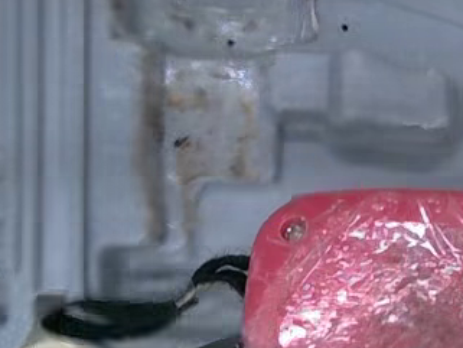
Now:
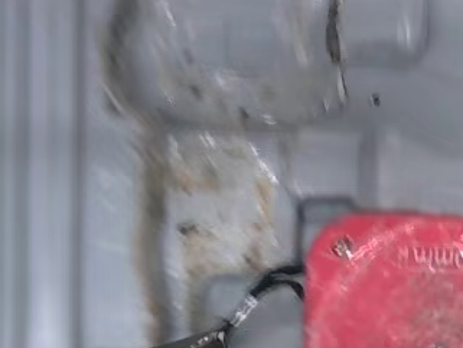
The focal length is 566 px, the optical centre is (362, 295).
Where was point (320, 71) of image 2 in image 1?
[296, 4]
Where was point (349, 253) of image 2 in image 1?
moved
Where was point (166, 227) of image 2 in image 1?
[163, 141]
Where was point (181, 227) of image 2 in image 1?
[175, 140]
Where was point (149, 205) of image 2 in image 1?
[147, 120]
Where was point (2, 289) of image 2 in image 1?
[23, 191]
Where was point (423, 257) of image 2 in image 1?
moved
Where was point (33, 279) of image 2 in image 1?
[50, 182]
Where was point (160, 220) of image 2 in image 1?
[157, 133]
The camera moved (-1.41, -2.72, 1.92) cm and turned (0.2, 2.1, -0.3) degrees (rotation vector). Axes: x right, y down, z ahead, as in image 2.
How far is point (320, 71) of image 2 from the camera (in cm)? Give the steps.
Same point in image 1: (296, 4)
Lens distortion: small
With the camera's turn undone = (296, 4) rotated by (-0.2, -2.1, 0.3) degrees = (277, 5)
Parallax in y = 5 - 71 = -66 px
Pixels from centre = 5 - 295 = -290 px
Depth = (focal length * move down - pixels from centre * move ahead) / parallax = (566 * (-2.72) - (-290) * 1.92) / (-66) = (-1539.52 - (-556.8)) / (-66) = -982.72 / (-66) = 14.9 cm
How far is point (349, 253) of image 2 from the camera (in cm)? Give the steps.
Same point in image 1: it moved, so can't triangulate
Depth by eye ~ 12.4 cm
